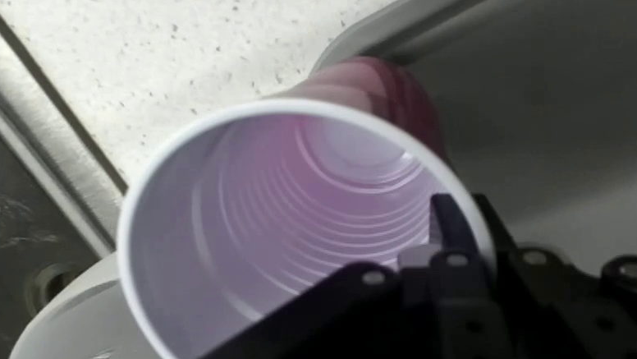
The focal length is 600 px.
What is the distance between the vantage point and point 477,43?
257 mm

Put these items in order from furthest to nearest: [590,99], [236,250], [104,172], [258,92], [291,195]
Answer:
1. [104,172]
2. [258,92]
3. [590,99]
4. [291,195]
5. [236,250]

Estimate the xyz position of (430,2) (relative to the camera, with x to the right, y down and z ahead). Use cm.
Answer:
(4.6, -7.3, 24.2)

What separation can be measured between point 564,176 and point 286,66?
0.143m

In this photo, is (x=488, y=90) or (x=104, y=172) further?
(x=104, y=172)

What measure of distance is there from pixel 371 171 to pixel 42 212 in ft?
1.227

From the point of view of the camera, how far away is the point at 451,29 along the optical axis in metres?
0.256

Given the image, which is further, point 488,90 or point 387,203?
point 488,90

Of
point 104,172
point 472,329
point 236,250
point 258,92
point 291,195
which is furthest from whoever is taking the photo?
point 104,172

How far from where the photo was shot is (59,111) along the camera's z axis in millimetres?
313

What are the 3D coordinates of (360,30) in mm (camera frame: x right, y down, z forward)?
(18, -62, 250)

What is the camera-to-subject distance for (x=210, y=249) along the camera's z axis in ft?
0.618

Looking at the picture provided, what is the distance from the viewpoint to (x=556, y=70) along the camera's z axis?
0.845 ft

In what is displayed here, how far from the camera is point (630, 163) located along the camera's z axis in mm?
273

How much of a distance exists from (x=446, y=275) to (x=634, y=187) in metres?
0.205

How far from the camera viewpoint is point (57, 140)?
12.69 inches

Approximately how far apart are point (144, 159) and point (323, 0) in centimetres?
12.9

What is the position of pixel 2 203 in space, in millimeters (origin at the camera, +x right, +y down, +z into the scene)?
(-266, 20, 522)

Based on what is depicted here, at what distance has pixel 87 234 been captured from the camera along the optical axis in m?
0.353

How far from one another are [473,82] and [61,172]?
22.3 cm

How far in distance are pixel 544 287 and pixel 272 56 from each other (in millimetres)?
193

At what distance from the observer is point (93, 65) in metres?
0.296

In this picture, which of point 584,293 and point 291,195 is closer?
point 584,293
